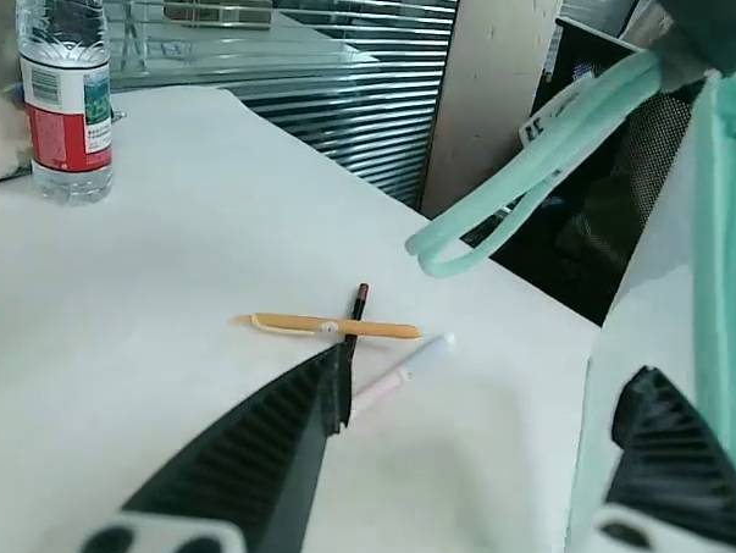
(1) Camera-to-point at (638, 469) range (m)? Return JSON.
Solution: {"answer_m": 0.087}
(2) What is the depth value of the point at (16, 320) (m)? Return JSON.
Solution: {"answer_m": 0.379}
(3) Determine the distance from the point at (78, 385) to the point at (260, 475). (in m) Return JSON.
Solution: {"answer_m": 0.306}
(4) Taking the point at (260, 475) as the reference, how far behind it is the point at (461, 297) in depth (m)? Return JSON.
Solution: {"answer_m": 0.419}
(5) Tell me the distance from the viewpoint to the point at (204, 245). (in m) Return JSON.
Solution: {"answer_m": 0.491}
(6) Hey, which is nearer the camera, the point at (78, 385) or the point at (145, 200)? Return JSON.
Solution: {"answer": "point at (78, 385)"}
